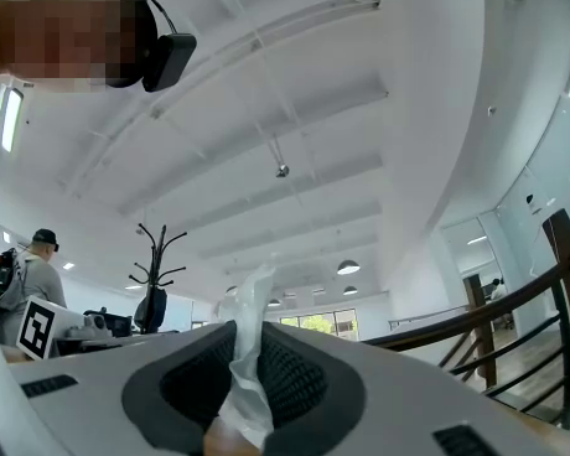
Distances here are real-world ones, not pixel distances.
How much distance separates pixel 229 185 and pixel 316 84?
2589 millimetres

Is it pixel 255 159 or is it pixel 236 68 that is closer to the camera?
pixel 236 68

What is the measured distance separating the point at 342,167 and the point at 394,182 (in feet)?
3.72

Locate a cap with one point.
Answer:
(45, 236)

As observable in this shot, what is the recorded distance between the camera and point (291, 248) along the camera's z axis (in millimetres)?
6406

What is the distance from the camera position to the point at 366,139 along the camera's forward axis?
3429 mm

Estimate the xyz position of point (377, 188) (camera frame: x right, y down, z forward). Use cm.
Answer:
(234.9, -97.6, 463.2)

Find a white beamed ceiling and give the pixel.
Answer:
[343,60]

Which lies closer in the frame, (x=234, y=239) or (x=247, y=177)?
(x=247, y=177)

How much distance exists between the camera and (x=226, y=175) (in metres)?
3.73

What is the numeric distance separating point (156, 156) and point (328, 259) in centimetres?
646.8

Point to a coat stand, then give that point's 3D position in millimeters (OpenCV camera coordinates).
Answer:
(154, 270), at (-841, 283, 1017)

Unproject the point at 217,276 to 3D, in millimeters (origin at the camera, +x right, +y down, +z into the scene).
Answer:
(-2683, 1999, 7088)

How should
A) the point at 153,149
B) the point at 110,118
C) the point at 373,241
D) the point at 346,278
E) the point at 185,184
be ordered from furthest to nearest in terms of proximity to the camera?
1. the point at 346,278
2. the point at 373,241
3. the point at 185,184
4. the point at 153,149
5. the point at 110,118

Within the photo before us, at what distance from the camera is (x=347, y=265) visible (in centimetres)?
466.5

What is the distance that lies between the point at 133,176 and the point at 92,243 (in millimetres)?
3607

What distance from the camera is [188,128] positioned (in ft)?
8.67

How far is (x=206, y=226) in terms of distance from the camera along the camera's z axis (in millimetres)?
5000

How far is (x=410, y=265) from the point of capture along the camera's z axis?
4.36 meters

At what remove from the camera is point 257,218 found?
5.06m
